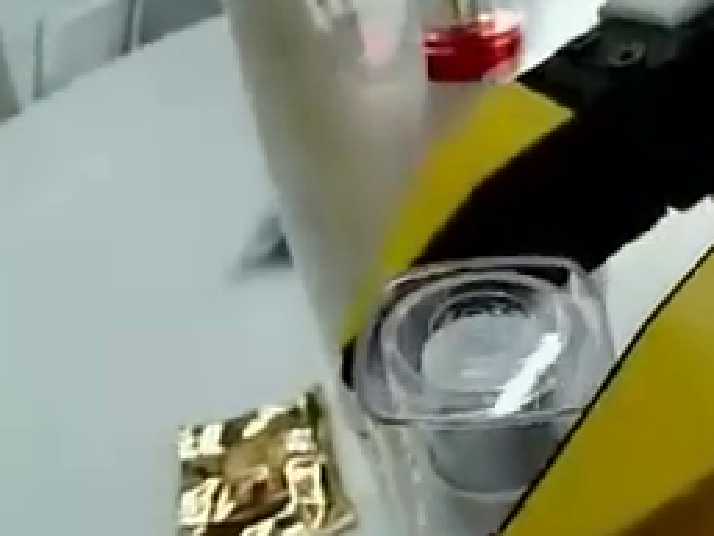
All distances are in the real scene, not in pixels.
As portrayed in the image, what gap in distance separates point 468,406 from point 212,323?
231 mm

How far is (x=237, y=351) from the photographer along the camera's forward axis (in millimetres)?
257

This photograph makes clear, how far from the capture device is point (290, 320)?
0.27 meters

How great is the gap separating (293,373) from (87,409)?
0.10 meters

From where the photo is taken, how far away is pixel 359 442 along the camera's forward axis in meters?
0.20

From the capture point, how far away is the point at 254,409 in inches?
8.86

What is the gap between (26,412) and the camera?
0.25m

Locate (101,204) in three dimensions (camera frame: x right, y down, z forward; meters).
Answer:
(-0.205, -0.054, 0.437)

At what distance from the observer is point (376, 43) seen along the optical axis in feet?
0.37

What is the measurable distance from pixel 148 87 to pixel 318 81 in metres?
0.73

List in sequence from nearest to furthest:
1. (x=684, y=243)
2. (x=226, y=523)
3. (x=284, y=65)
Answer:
1. (x=284, y=65)
2. (x=226, y=523)
3. (x=684, y=243)

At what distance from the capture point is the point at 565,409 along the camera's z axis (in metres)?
0.06

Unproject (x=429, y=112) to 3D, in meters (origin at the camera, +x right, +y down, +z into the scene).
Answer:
(0.016, -0.036, 0.133)

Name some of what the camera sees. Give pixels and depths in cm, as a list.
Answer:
- gold sachet (248,479): 19.7 cm

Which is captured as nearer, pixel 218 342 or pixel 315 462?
pixel 315 462

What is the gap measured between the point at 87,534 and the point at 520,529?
201 mm

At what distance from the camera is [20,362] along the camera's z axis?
0.29 meters

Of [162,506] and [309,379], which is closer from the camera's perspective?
[162,506]
